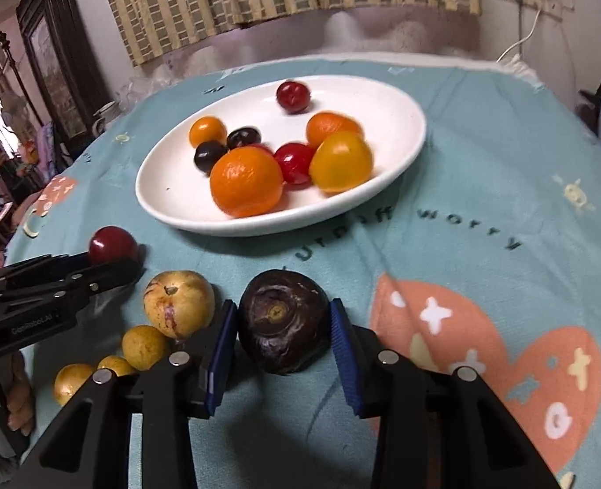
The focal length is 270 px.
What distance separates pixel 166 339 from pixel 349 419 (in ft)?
0.327

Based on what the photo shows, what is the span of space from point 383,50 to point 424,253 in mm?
950

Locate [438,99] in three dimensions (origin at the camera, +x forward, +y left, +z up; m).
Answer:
(0.253, -0.163, 0.165)

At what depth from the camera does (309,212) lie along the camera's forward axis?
0.434 ft

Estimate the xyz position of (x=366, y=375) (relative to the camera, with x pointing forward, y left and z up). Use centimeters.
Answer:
(7.3, -2.0, -3.9)

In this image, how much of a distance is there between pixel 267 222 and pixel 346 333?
0.068 metres

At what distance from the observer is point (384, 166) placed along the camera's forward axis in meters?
0.179

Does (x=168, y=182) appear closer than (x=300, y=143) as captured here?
No

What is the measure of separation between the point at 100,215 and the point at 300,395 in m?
0.275

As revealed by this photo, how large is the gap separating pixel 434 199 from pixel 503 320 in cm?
9.3

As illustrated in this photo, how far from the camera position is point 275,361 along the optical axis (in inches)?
4.10

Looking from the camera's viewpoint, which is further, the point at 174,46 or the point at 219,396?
the point at 174,46

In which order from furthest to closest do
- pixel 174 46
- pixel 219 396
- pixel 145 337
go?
pixel 174 46 → pixel 145 337 → pixel 219 396

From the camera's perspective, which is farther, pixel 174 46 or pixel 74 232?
pixel 174 46

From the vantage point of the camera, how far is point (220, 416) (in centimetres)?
10.4

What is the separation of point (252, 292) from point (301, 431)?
0.066 m

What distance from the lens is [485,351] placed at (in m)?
0.098

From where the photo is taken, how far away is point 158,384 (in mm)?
60

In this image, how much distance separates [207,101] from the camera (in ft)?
1.235

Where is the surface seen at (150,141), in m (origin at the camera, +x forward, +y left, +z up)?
(0.333, 0.218, 0.150)

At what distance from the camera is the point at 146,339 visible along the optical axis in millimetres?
117

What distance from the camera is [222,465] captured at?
0.288 ft

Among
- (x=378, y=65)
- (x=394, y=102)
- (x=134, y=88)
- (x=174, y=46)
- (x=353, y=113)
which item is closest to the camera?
(x=394, y=102)
